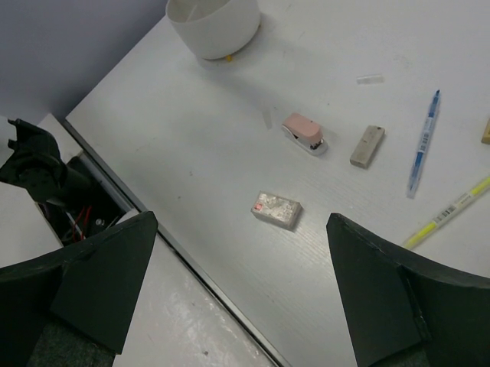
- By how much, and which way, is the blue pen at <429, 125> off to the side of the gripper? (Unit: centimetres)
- Right 21.0 cm
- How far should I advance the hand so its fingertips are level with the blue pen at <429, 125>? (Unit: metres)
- 0.190 m
